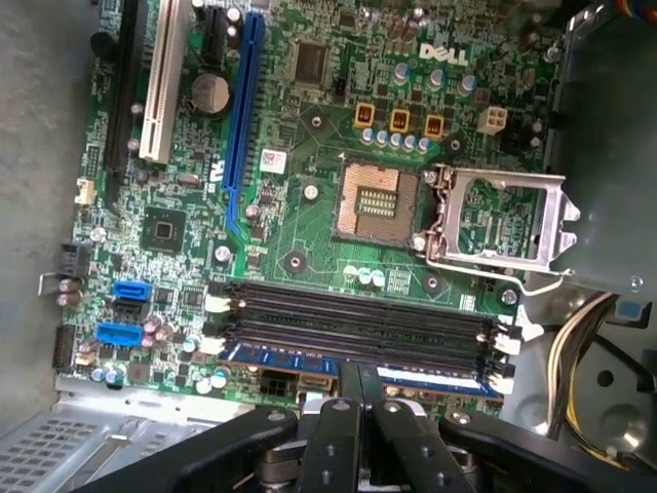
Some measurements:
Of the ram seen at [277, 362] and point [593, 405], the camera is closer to the ram seen at [277, 362].
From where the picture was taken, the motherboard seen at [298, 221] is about 216 mm away.
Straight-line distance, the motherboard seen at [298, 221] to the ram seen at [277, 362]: 73 mm.
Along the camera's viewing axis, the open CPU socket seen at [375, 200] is 216 mm out.
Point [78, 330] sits 215 mm from the camera.
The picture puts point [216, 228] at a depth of 215 mm.
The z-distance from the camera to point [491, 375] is 210 mm.
